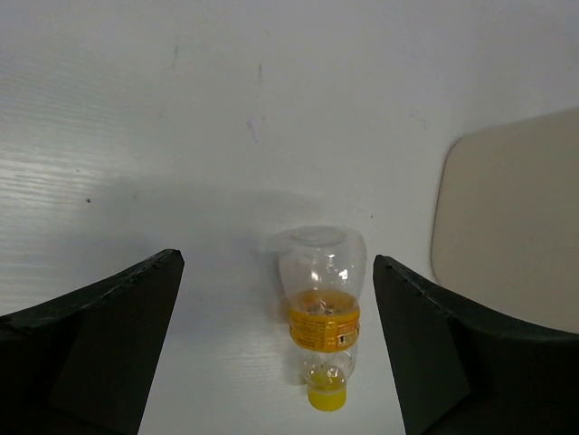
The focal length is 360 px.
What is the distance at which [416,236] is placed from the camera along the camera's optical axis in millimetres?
359

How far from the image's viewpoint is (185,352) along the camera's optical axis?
0.838 ft

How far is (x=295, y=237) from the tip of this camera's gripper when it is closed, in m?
0.14

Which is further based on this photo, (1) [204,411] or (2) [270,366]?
(2) [270,366]

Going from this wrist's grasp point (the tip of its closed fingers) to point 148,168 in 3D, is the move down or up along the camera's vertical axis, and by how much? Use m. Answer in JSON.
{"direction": "up", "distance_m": 0.052}

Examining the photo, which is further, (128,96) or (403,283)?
(128,96)

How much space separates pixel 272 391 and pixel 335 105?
24.5 centimetres

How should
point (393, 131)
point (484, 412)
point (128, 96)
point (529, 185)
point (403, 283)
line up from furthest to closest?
point (393, 131), point (529, 185), point (128, 96), point (403, 283), point (484, 412)

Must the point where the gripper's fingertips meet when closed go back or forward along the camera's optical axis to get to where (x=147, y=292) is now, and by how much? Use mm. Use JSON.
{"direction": "back", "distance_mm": 33}

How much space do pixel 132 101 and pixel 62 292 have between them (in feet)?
0.42

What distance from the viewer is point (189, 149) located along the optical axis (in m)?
0.25

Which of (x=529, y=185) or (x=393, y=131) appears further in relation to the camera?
(x=393, y=131)

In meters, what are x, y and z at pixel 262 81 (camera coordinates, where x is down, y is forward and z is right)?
(-0.108, 0.274, -0.021)

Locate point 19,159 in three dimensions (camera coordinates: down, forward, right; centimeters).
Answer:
(-3.6, 20.6, -15.8)

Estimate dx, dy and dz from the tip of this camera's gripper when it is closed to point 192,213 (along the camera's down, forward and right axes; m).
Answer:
(-0.022, 0.104, -0.063)

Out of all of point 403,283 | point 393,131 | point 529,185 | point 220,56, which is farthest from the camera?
point 393,131

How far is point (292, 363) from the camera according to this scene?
29.8cm

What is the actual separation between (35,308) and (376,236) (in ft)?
0.94

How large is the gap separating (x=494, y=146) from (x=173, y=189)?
0.28 metres

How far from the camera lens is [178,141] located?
9.73 inches

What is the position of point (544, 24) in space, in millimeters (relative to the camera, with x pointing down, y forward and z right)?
(-253, 453, 328)

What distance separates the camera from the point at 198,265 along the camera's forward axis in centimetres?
25.7

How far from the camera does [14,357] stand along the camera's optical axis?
62mm

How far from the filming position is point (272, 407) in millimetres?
291

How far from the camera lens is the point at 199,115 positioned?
253mm

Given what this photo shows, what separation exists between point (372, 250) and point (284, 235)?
9.5 centimetres

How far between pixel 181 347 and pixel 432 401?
206 mm
